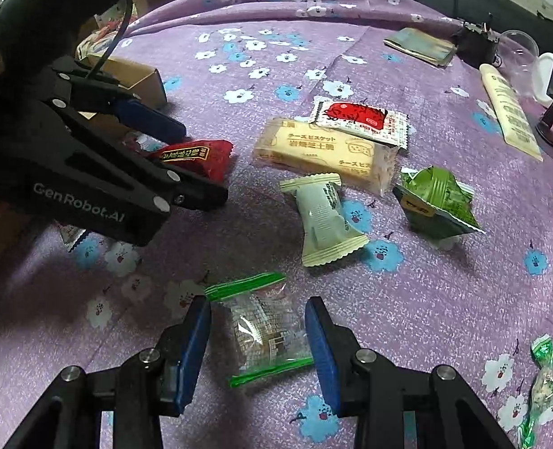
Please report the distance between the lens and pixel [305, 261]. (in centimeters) 12.9
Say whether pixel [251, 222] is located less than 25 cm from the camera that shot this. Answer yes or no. yes
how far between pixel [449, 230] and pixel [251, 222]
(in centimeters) 10.9
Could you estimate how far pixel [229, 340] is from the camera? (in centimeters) 12.0
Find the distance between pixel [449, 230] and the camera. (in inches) 4.9
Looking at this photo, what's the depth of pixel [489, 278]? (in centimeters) 12.5
